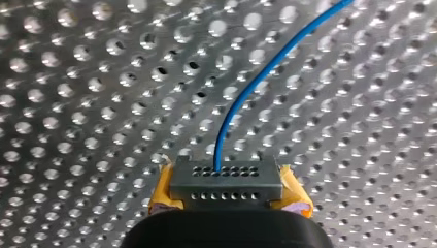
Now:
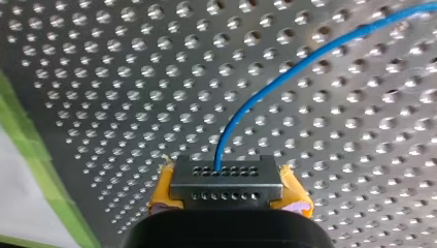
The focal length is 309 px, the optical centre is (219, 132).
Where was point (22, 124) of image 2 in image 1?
out of view
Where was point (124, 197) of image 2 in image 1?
out of view
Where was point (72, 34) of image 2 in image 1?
out of view
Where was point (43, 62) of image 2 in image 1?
out of view
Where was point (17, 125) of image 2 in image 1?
out of view
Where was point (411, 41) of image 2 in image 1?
out of view
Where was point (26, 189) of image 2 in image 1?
out of view
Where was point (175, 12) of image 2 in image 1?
out of view
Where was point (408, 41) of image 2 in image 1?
out of view
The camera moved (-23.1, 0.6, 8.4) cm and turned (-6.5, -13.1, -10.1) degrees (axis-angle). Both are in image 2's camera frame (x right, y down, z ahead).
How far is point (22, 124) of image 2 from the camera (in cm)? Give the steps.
Same point in image 1: out of view, so can't triangulate
Estimated depth ≈ 30.7 cm
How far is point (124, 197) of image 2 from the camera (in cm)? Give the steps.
Same point in image 1: out of view, so can't triangulate
Estimated depth ≈ 33.4 cm
